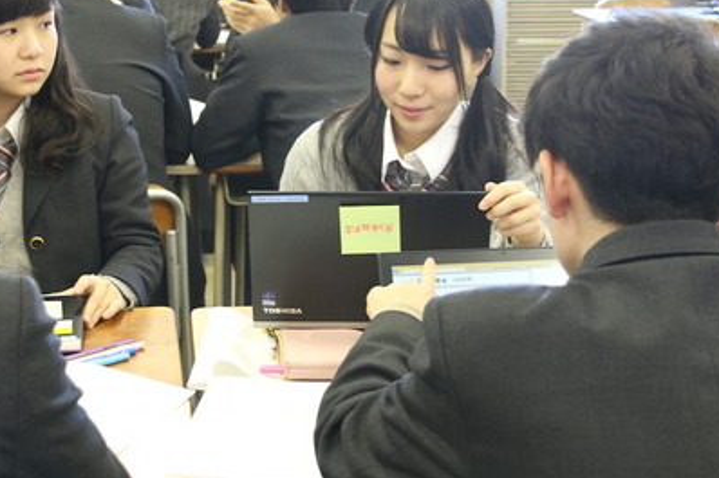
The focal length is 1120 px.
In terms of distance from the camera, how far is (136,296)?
2051 millimetres

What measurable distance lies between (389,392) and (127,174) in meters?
1.13

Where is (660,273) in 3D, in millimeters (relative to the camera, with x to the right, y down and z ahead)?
(287, 32, 1099)

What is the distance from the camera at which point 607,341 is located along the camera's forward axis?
41.8 inches

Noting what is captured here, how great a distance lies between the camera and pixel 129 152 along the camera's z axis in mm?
2205

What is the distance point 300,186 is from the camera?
2.17 meters

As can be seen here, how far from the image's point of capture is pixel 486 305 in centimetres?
110

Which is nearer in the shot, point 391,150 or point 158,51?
point 391,150

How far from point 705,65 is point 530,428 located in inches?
16.2

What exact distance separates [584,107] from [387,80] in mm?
975

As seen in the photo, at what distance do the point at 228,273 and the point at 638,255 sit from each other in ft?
8.18

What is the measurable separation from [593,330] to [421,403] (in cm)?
19

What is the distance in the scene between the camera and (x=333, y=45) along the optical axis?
10.3 ft

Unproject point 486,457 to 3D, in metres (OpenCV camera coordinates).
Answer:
(0.12, 0.21, 1.10)

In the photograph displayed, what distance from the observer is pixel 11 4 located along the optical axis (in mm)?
1999

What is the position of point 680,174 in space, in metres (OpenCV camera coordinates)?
(0.32, -0.07, 1.14)

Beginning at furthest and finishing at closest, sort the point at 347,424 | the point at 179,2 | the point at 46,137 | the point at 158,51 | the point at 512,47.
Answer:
the point at 512,47, the point at 179,2, the point at 158,51, the point at 46,137, the point at 347,424

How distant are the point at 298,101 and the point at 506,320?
2057 millimetres

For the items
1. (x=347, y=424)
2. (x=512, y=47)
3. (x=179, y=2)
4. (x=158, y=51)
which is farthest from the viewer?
(x=512, y=47)

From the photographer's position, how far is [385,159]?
6.98 ft

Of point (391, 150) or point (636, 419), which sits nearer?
point (636, 419)

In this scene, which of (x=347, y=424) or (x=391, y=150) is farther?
(x=391, y=150)

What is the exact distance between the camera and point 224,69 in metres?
3.17
